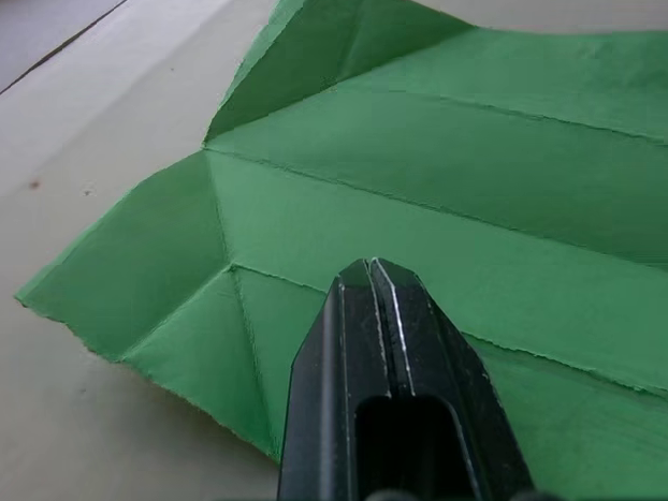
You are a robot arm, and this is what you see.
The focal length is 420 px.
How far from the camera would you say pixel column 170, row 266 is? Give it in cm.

10.8

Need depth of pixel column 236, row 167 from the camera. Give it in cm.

13.2

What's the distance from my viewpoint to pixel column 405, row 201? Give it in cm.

11.9

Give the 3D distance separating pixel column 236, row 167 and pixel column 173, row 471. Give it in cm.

8.4

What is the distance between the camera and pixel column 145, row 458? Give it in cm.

8.7

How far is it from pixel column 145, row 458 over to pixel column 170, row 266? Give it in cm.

4.4

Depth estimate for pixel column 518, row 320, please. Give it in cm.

9.5

